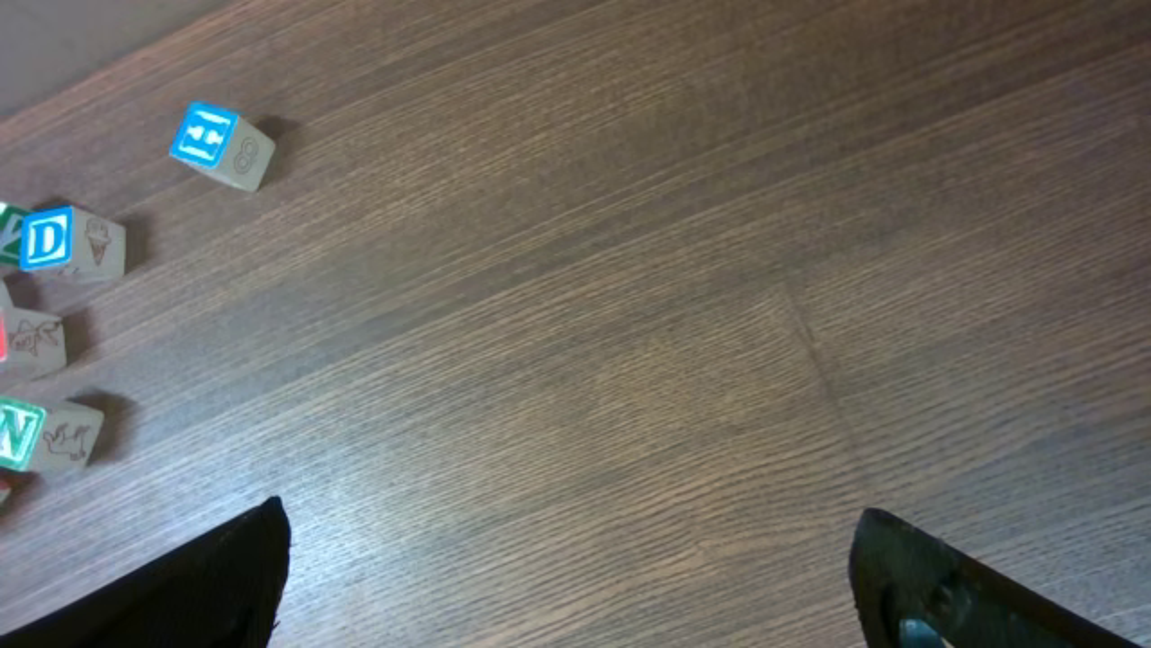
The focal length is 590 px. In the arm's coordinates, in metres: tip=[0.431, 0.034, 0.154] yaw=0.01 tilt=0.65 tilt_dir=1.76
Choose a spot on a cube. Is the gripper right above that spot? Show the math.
Cube: pixel (222, 146)
Where the gripper would land: (621, 482)
Gap right in the picture ≈ -0.193 m
Gap up in the picture ≈ 0.158 m
Picture right, in the arm's axes = (cos(yaw), sin(yaw)) = (cos(0.01), sin(0.01)) = (1.000, 0.010)
Picture up, in the arm's axes = (-sin(yaw), cos(yaw)) = (-0.010, 1.000)
Move = gap right · picture right + gap up · picture up = -0.193 · (1.000, 0.010) + 0.158 · (-0.010, 1.000) = (-0.195, 0.156) m
Target = tip + move = (0.431, 0.034) + (-0.195, 0.156) = (0.236, 0.190) m
Length of the move = √((-0.195)² + 0.156²) = 0.250 m
Lined up (within 0.02 m)? 0.250 ≥ 0.02, so no
